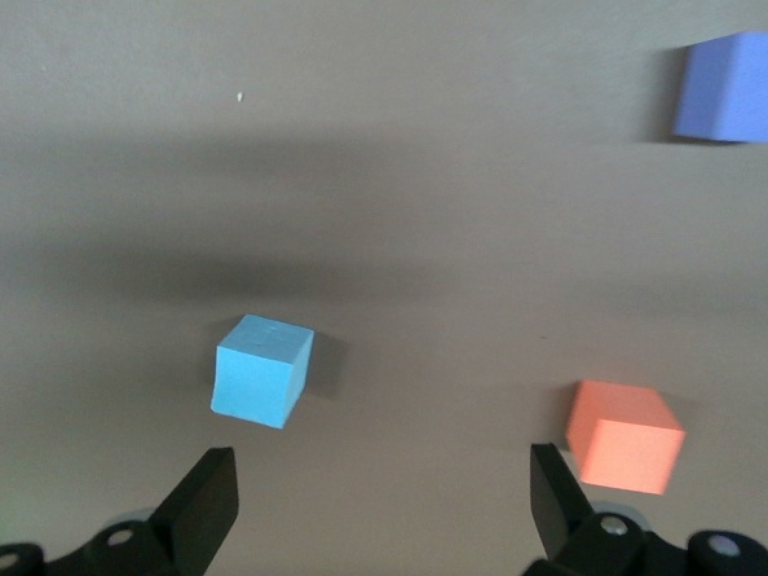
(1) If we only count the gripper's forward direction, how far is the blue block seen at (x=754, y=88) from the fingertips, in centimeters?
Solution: ~14.1 centimeters
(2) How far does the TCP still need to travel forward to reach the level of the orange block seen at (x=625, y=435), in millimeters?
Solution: ~200 millimeters
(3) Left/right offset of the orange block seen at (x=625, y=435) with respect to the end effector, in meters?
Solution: Right: 0.169 meters
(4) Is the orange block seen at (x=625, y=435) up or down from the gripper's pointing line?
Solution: Down
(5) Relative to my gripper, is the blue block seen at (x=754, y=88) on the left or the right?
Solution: Right
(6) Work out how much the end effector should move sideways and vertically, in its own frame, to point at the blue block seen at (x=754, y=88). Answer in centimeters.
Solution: Right: 20.8 centimeters; up: 15.1 centimeters
